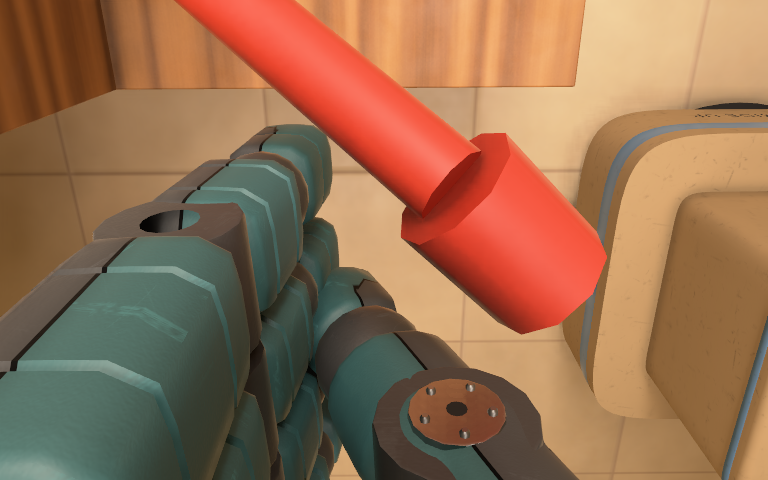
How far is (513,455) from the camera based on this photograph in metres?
0.098

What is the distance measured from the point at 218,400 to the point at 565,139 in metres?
1.018

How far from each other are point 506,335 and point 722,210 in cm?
50.4

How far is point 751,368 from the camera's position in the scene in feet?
2.252

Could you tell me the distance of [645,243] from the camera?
881 mm

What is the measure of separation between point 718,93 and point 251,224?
1.091 meters

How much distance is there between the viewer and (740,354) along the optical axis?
2.321 feet

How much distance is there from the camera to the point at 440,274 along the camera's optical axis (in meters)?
1.120

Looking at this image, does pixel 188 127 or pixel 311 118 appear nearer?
pixel 311 118

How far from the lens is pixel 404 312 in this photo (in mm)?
1154

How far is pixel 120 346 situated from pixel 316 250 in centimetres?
9.7

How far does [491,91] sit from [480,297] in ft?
3.056

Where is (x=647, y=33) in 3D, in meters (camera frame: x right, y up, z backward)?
(0.431, 0.338, -0.947)

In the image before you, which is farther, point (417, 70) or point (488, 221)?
point (417, 70)

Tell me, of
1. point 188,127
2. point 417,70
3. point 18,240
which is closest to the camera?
point 417,70

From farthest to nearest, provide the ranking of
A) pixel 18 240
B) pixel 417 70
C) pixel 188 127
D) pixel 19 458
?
1. pixel 18 240
2. pixel 188 127
3. pixel 417 70
4. pixel 19 458

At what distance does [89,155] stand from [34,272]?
27.5cm

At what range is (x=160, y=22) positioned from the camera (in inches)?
19.51

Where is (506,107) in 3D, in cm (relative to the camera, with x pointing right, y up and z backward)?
(21.0, 22.7, -99.4)

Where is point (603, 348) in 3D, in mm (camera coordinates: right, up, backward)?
(362, -179, -955)

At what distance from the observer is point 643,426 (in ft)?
4.179

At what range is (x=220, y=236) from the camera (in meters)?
0.093

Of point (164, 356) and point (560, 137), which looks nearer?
point (164, 356)
